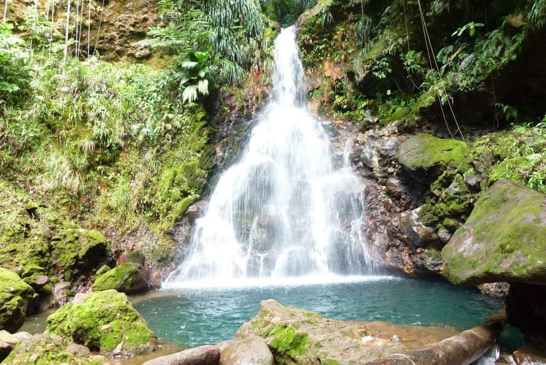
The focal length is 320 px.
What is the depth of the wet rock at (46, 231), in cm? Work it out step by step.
Opposite edges: (45, 223), (45, 239)
Real size ≈ 33.5 cm
Size in the image = 239 − 223 = 16 px
Depth = focal length × real size ÷ size in the image = 320 × 33.5 ÷ 16 = 670.0 cm
